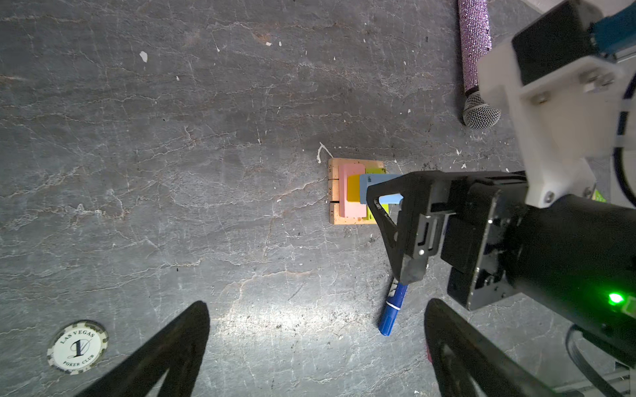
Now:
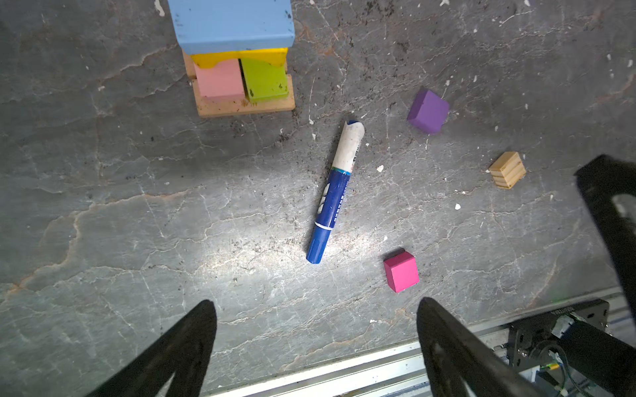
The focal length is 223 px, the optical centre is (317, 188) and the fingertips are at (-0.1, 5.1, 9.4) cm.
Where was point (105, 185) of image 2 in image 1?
[265, 262]
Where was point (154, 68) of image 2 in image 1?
[309, 191]
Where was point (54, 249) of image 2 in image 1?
[223, 306]
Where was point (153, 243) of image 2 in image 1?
[283, 307]
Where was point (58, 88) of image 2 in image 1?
[257, 198]
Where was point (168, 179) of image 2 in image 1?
[302, 261]
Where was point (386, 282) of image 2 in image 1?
[426, 357]
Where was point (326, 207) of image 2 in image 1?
[397, 292]
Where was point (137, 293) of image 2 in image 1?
[264, 347]
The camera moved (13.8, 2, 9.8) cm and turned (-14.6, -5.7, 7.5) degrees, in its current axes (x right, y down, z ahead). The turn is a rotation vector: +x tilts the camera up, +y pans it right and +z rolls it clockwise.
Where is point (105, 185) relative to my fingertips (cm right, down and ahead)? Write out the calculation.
In image 1: (265, 262)
Lens distortion: small
Without the rotation = (265, 262) rotated by (14.6, 5.7, -7.5) degrees = (296, 206)
Disparity in x = 296 − 105 = 191 px
Pixels from centre = 296 − 317 = -21 px
Depth = (focal length × move right − pixels from centre × move ahead) / disparity = (223 × 13.8 − (-21) × 9.8) / 191 = (3077.4 − (-205.8)) / 191 = 3283.2 / 191 = 17.2 cm
Right of the camera = (x − centre x) × depth / focal length = (105 − 317) × 17.2 / 223 = -16.4 cm
Down from the camera = (y − centre y) × depth / focal length = (185 − 188) × 17.2 / 223 = -0.2 cm
From the fingertips = (right, down, depth) − fingertips = (-16.4, -0.2, 17.2) − (-0.1, 5.1, 9.4) = (-16.3, -5.3, 7.8) cm
If I closed now, would that point be between the fingertips? no
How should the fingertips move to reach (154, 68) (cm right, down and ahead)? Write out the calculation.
In image 1: (309, 191)
Lens distortion: small
Without the rotation = (309, 191) rotated by (14.6, 5.7, -7.5) degrees = (328, 133)
Disparity in x = 328 − 154 = 174 px
Pixels from centre = 328 − 317 = 11 px
Depth = (focal length × move right − pixels from centre × move ahead) / disparity = (223 × 13.8 − 11 × 9.8) / 174 = (3077.4 − 107.8) / 174 = 2969.6 / 174 = 17.1 cm
Right of the camera ≈ -12.6 cm
Down from the camera ≈ -8.6 cm
From the fingertips = (right, down, depth) − fingertips = (-12.6, -8.6, 17.1) − (-0.1, 5.1, 9.4) = (-12.5, -13.7, 7.7) cm
If I closed now, would that point be between the fingertips? no
